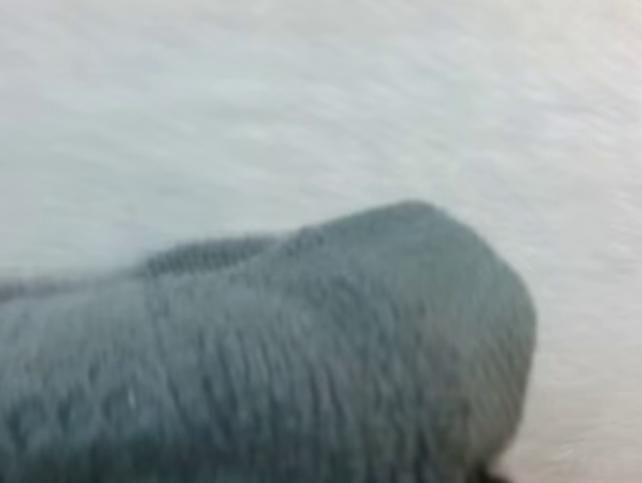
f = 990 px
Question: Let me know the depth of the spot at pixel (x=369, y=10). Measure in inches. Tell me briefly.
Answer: Maybe 16.3 in.

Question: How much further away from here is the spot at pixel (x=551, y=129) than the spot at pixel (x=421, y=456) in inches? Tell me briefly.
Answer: Depth difference is 11.6 in.

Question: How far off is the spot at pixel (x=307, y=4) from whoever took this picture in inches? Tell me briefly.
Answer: It's about 16.3 in away.

